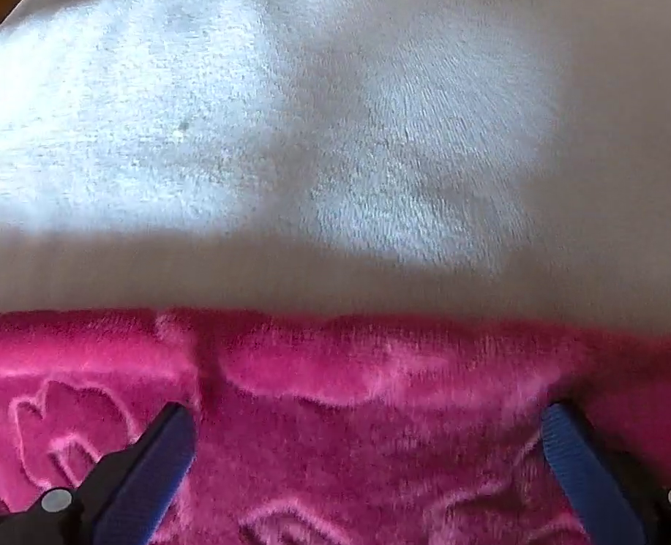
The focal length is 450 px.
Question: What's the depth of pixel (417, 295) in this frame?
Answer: 11.6 cm

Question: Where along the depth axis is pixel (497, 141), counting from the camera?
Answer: 12.4 cm

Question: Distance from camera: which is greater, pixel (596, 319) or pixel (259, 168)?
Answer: Pixel (259, 168)

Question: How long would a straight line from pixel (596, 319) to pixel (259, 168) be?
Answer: 10.8 cm

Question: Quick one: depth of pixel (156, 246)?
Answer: 13.9 cm

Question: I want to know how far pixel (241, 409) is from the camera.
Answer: 12.2 cm

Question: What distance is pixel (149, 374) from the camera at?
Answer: 12.7 cm

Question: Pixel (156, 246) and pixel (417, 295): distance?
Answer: 8.4 cm

